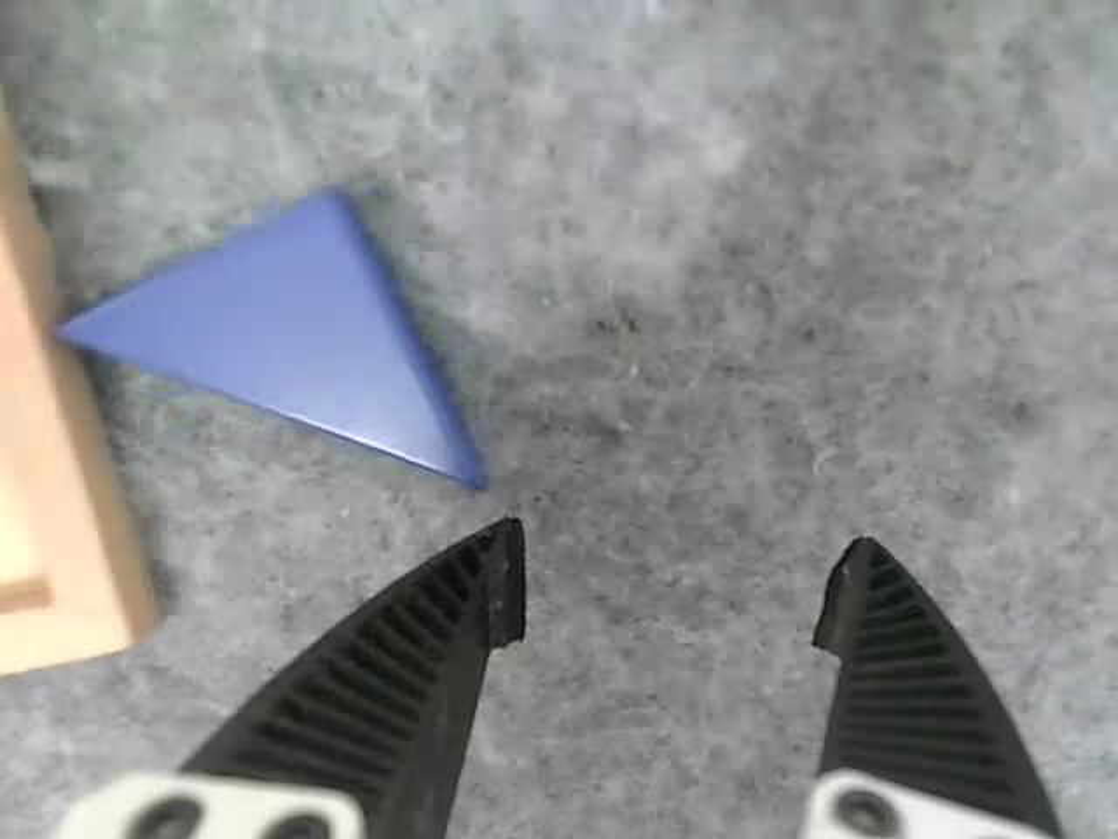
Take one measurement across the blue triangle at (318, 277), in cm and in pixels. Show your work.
Physical span ≈ 3.4 cm
Endpoints: (271, 411), (346, 200)
Span in the image = sqrt((346 - 271)^2 + (411 - 200)^2) = 224 px
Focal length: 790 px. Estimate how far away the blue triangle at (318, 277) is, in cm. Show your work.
Depth = focal length * physical span / span in the image = 790 * 3.4 / 224 = 12.0 cm
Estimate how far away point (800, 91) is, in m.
0.12
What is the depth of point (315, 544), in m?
0.13
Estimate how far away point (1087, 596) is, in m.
0.14
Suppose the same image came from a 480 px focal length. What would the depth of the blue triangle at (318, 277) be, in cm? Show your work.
Depth = focal length * physical span / span in the image = 480 * 3.4 / 224 = 7.3 cm
